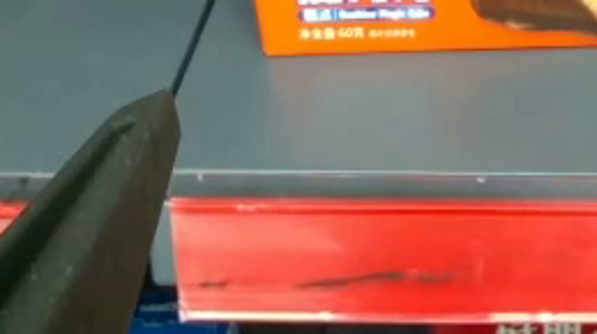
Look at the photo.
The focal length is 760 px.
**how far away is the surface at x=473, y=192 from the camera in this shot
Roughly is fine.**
26 cm

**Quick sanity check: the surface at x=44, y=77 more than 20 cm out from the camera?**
yes

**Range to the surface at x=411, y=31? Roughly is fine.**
33 cm

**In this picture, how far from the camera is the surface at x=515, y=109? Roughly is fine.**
28 cm

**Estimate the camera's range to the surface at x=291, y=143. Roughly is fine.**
27 cm

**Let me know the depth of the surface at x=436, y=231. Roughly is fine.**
25 cm

